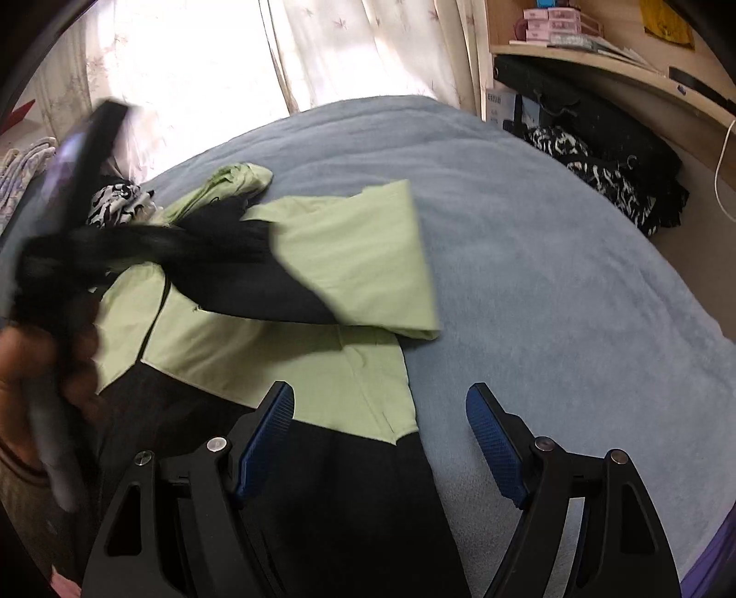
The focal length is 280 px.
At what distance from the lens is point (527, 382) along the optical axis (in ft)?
0.59

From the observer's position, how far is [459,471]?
15.2 cm

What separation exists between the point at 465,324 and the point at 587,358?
0.355 ft

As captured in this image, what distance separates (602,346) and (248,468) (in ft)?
0.84

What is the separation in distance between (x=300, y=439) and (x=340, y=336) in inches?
3.44

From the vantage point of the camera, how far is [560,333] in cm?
19.6

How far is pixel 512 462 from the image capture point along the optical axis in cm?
7.2

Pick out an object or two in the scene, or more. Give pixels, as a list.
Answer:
- green panel (359, 258)

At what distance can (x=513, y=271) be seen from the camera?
24.4 cm

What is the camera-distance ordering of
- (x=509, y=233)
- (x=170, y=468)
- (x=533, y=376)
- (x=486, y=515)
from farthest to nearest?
(x=509, y=233) → (x=533, y=376) → (x=486, y=515) → (x=170, y=468)

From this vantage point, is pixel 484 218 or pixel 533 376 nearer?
pixel 533 376

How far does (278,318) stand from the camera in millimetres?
199

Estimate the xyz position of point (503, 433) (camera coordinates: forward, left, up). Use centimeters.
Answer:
(8.3, -4.3, -4.0)

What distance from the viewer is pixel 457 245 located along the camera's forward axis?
0.28 meters

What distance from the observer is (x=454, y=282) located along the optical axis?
0.812 ft

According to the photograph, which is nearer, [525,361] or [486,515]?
[486,515]

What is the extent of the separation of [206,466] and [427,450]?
0.454 ft

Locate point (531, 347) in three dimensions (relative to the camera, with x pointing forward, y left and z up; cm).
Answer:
(19.5, -12.1, -2.6)
